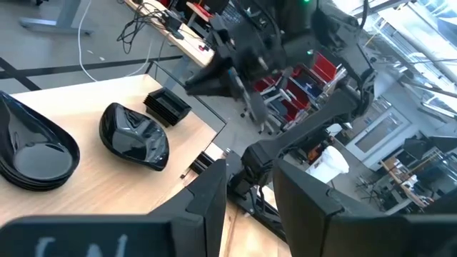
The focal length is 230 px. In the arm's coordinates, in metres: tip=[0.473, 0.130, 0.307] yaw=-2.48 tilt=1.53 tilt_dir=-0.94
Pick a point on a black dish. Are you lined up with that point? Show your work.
Black dish: pixel (132, 134)
Spot straight below the gripper: below the image
Gap right in the image ≈ -0.071 m
Gap up in the image ≈ 0.158 m
Image right, in the arm's axes = (cos(yaw), sin(yaw)) = (cos(-2.48), sin(-2.48)) = (-0.789, -0.614)
Image up, in the arm's axes = (-sin(yaw), cos(yaw)) = (0.614, -0.789)
Move = gap right × image right + gap up × image up = -0.071 × (-0.789, -0.614) + 0.158 × (0.614, -0.789) = (0.153, -0.081) m
New position = tip + move = (0.473, 0.130) + (0.153, -0.081) = (0.626, 0.049) m
Distance to move = √(0.153² + (-0.081)²) = 0.173 m
Lined up (within 0.02 m)? 0.173 ≥ 0.02, so no
